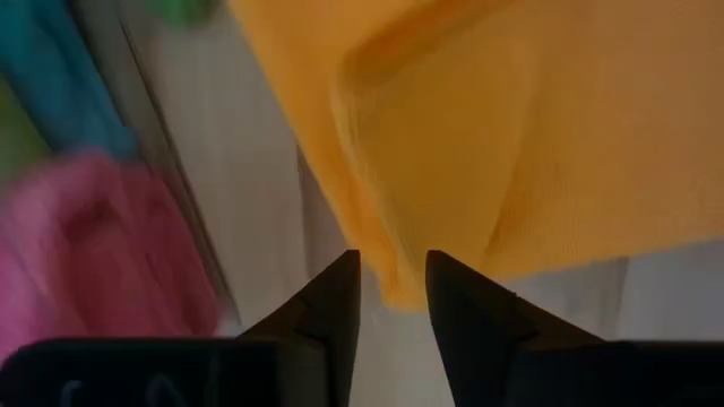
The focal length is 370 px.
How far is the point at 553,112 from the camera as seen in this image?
12.7 centimetres

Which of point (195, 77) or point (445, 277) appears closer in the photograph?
point (445, 277)

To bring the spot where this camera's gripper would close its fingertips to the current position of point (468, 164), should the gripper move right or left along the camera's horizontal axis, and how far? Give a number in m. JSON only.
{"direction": "right", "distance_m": 0.028}

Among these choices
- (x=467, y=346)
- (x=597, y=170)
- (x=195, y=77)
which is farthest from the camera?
(x=195, y=77)

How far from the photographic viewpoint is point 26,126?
142 mm

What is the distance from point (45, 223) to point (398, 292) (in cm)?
12.8

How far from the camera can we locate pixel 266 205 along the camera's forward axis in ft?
0.54

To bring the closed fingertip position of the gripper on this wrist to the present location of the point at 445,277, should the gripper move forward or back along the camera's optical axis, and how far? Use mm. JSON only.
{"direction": "back", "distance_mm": 24}

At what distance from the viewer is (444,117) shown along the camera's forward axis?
131 mm

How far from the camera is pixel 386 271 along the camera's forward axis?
142 mm

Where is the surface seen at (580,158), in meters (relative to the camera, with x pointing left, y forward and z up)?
(-0.076, 0.127, 0.017)

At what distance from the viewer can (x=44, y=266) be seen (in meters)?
0.12

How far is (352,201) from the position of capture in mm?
145

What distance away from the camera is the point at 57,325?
124 millimetres

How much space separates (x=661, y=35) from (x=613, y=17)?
0.01 m

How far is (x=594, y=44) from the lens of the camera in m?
0.12

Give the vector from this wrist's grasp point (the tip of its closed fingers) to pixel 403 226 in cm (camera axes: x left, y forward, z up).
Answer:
(-0.3, 1.9, 1.2)

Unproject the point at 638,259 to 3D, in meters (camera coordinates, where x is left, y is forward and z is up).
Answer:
(-0.102, 0.135, -0.020)

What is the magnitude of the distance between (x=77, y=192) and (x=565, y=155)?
0.18 m

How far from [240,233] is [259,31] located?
8.8cm

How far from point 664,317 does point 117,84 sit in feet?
0.82

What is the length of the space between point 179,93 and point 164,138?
2.3cm

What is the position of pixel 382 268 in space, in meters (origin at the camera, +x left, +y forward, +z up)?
(-0.007, 0.143, -0.024)

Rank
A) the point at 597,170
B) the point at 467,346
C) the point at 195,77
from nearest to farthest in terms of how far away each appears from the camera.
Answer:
the point at 467,346
the point at 597,170
the point at 195,77

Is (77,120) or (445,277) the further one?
(77,120)

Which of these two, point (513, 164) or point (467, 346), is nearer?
point (467, 346)

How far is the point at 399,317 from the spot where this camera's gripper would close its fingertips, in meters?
0.06
